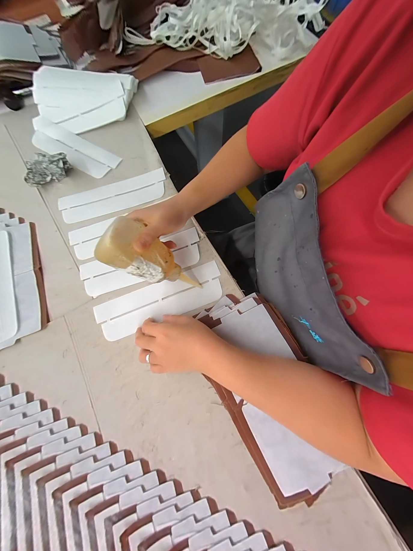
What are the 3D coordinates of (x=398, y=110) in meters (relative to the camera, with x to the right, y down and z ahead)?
(0.128, -0.110, 0.117)

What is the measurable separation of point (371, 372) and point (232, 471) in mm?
237

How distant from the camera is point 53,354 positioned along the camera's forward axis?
29.3 centimetres

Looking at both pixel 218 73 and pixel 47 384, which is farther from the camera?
pixel 218 73

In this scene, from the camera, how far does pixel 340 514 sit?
0.748 feet

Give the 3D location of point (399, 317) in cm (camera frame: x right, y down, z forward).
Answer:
(14.7, 3.2, 13.4)

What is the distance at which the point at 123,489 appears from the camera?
9.47 inches

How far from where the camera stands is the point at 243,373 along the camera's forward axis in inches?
8.58

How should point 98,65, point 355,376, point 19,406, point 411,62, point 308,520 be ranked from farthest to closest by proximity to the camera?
point 98,65
point 19,406
point 308,520
point 355,376
point 411,62

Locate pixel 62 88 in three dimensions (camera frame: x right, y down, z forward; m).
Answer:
(-0.335, -0.436, 0.410)

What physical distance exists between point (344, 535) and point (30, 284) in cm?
59.7

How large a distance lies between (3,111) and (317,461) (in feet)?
3.12

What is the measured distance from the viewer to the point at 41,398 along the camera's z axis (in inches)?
10.86

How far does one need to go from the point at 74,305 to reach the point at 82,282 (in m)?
0.04

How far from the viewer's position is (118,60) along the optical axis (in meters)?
0.45

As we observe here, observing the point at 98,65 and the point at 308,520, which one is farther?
the point at 98,65

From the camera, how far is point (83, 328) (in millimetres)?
304

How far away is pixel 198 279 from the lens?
31.4 centimetres

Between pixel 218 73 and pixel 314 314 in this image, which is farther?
pixel 218 73

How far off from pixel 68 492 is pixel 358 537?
38.1 cm

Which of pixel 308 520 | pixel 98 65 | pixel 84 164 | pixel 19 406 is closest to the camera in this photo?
pixel 308 520

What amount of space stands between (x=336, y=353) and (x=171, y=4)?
88.0 cm

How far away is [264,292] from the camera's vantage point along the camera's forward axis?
29.7 centimetres
